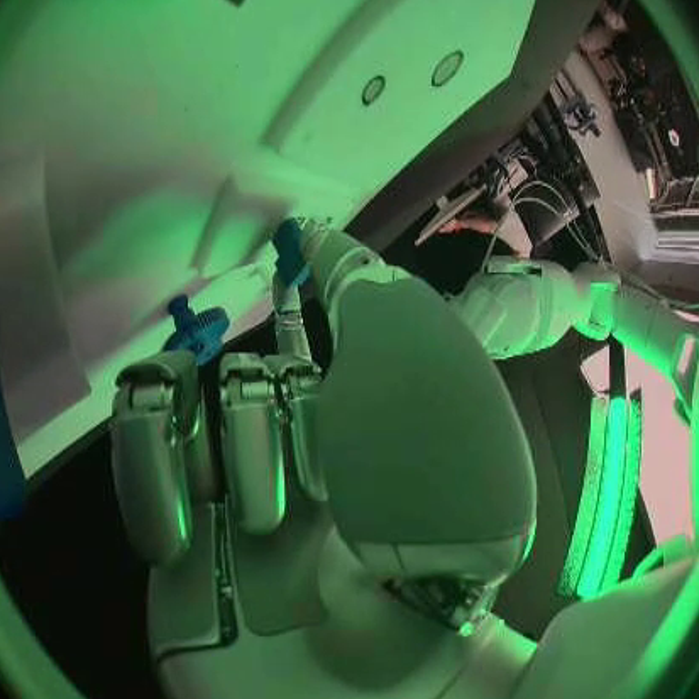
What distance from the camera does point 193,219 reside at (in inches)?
2.98

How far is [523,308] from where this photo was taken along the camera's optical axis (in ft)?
0.67

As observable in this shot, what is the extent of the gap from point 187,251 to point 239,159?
0.05 metres

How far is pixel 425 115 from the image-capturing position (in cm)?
11.5

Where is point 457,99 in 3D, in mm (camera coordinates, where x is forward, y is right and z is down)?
(115, 82, -145)

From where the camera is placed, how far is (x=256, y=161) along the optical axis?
7.4 cm

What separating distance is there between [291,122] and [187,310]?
10.3 cm

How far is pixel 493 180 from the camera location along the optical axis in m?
1.09

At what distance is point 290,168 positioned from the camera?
0.09 meters

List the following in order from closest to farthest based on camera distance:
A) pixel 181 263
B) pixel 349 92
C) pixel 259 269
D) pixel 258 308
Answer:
pixel 349 92, pixel 181 263, pixel 259 269, pixel 258 308

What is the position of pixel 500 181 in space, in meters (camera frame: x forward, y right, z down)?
(1.040, 0.912, -0.783)

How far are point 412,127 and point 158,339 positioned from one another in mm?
212

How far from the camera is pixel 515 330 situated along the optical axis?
0.21 m

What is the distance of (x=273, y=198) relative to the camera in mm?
99

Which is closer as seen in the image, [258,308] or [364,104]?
[364,104]

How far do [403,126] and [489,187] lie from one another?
1.54 metres

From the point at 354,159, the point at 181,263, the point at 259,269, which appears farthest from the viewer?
the point at 259,269

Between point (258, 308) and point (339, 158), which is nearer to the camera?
point (339, 158)

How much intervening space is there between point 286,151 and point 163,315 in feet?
0.36

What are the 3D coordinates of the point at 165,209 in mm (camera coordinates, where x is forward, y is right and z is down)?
(60, -67, -40)

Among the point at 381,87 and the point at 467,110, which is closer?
the point at 381,87

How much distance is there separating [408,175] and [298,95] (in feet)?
0.64

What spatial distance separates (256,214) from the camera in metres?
0.10
